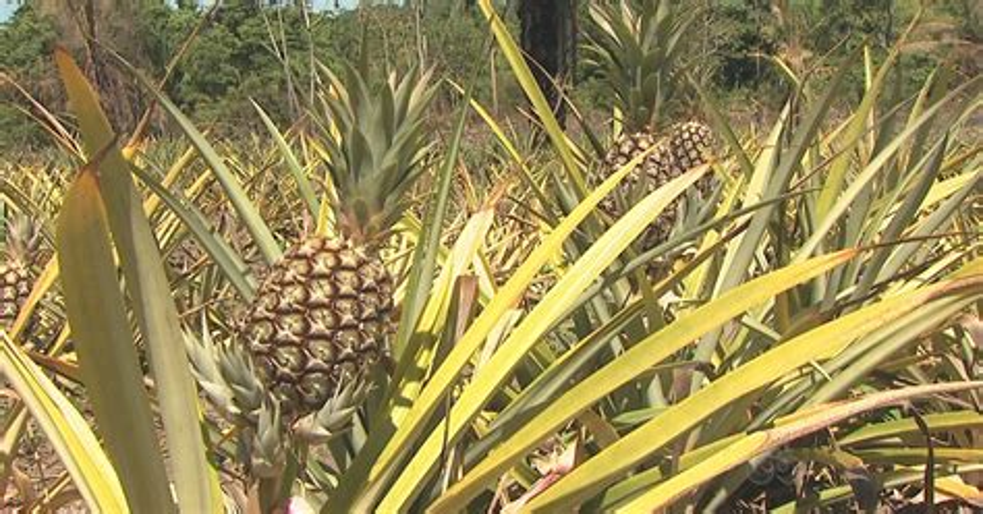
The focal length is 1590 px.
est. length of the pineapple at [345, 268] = 0.31 m
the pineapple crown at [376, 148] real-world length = 0.16 m
